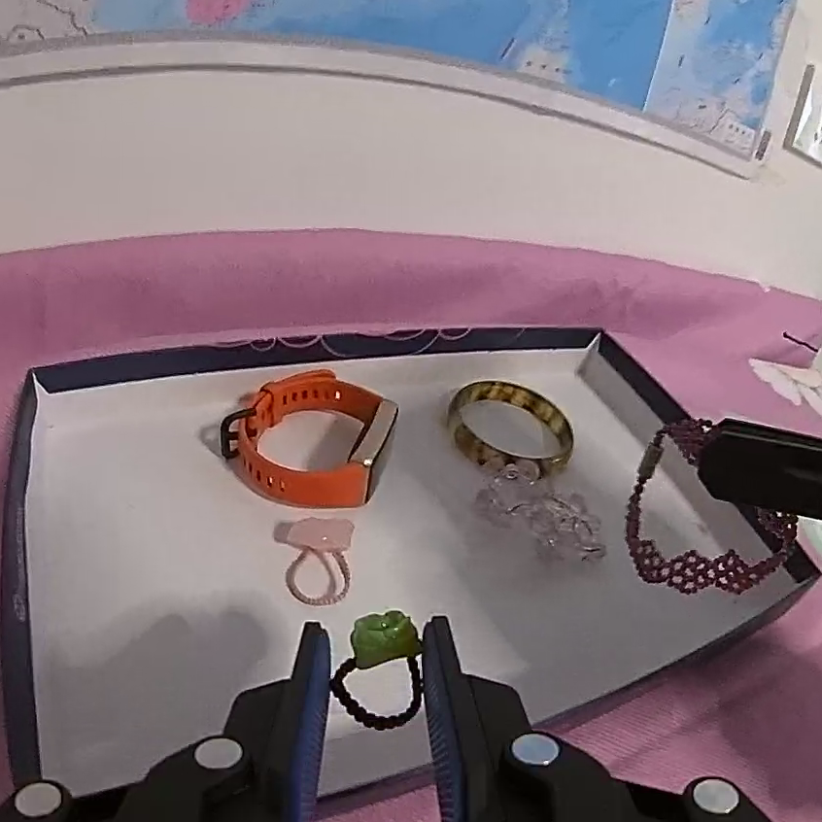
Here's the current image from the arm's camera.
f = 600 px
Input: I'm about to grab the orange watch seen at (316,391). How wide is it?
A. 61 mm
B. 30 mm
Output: A
